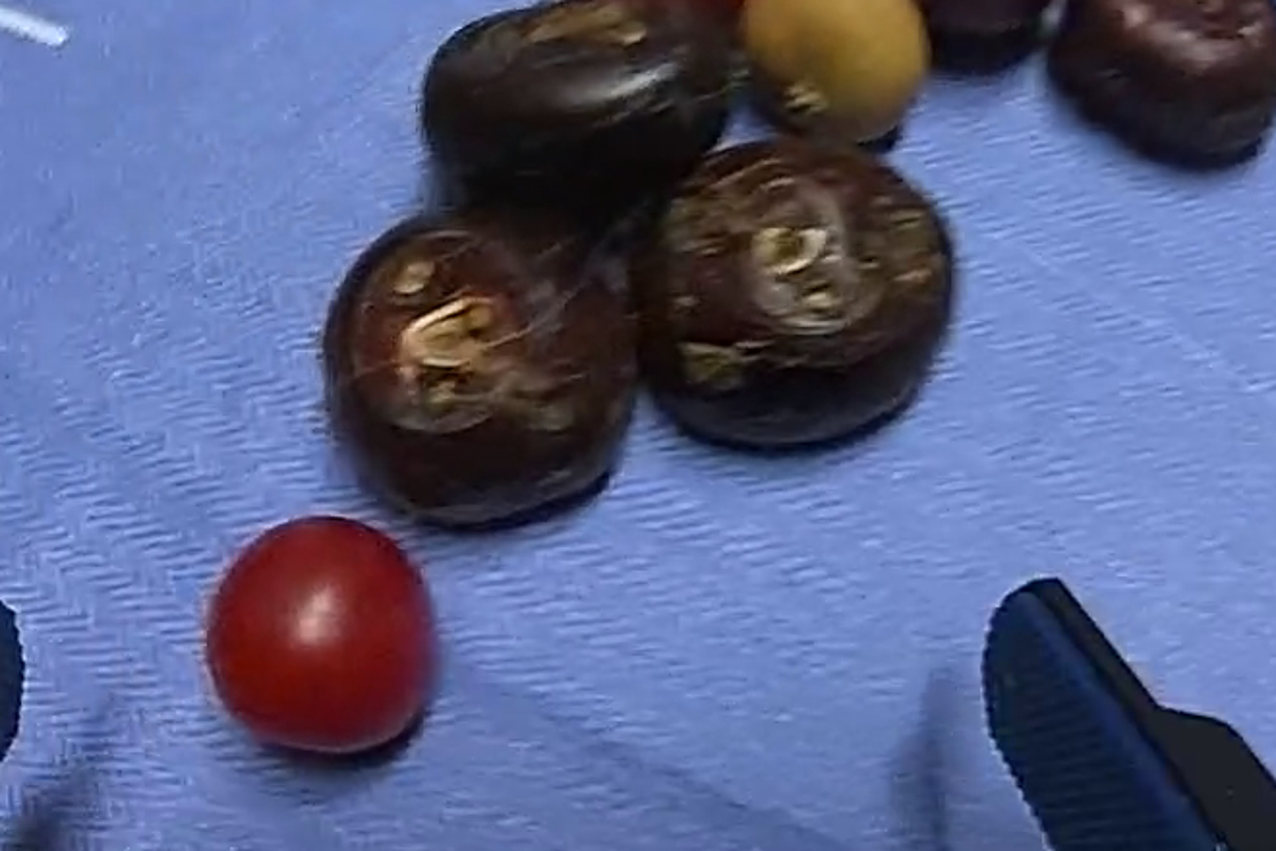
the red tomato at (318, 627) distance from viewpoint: 0.12 m.
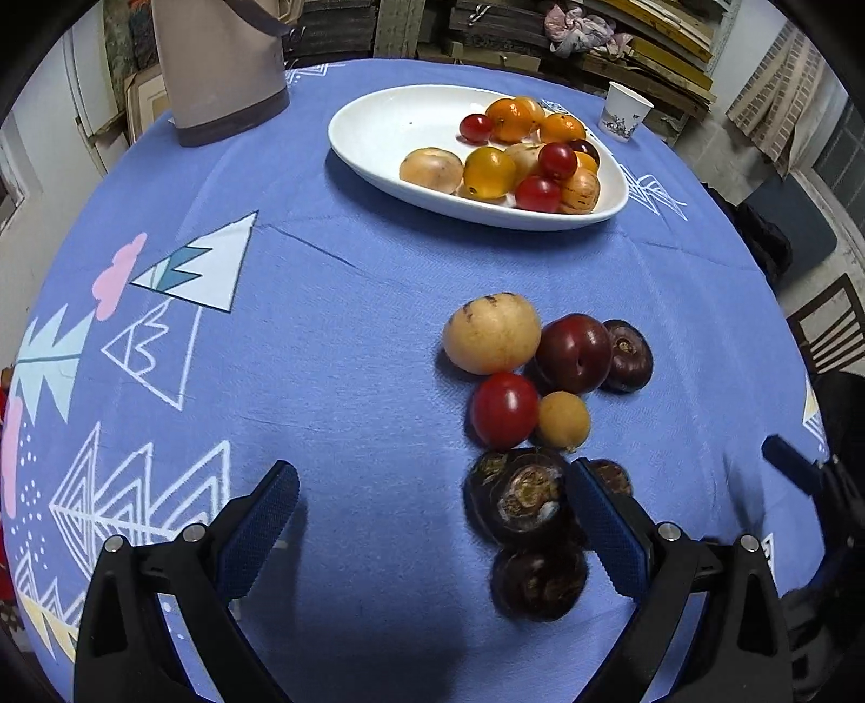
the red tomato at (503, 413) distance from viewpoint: 0.13 m.
